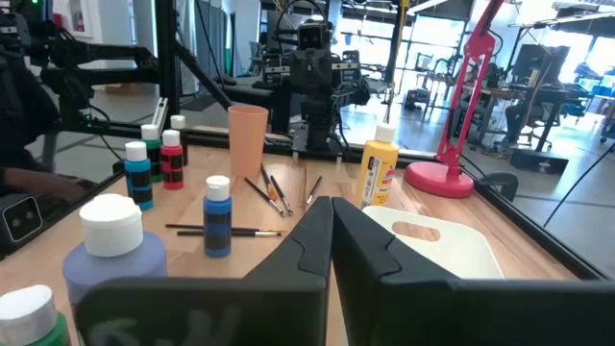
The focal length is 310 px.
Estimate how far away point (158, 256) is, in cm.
18.2
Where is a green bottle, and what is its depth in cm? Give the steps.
Pixel: (150, 130)
Edges: (148, 124), (161, 180)
Span in pixels = sqrt((161 - 148)^2 + (180 - 124)^2) = 57 px
True span: about 10.0 cm
Distance from the camera = focal length * true span / span in pixels = 310 * 10.0 / 57 = 54.4 cm
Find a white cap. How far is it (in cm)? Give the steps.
Pixel: (218, 183)
Edges: (217, 176), (217, 201)
Span in pixels = 201 - 176 = 25 px
True span: about 2.9 cm
Distance from the camera = focal length * true span / span in pixels = 310 * 2.9 / 25 = 36.0 cm
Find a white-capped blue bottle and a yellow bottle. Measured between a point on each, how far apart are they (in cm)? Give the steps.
White-capped blue bottle: pixel (216, 203), depth: about 35.7 cm
Yellow bottle: pixel (381, 152), depth: about 42.9 cm
Difference across the image: about 21.6 cm
Depth difference = 42.9 - 35.7 = 7.2 cm
Straight-line distance = sqrt(difference across the image^2 + depth difference^2) = sqrt(21.6^2 + 7.2^2) = 22.8 cm
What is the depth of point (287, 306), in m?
0.04
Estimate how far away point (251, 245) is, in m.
0.42
